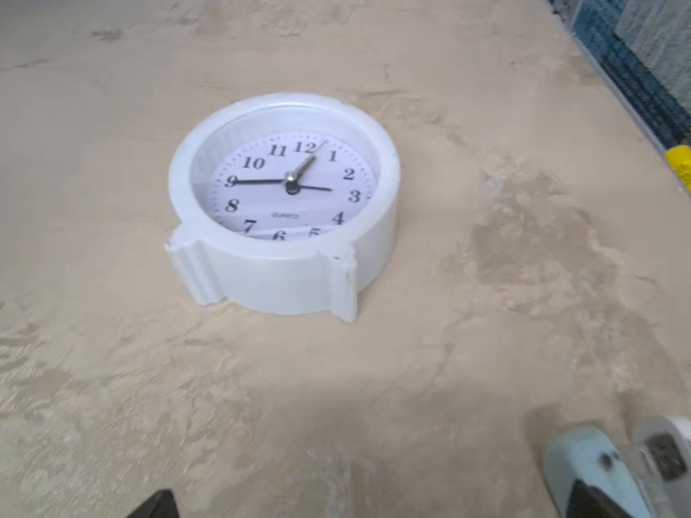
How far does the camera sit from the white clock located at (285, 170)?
roughly 8.2 inches

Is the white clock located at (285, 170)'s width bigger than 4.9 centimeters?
yes

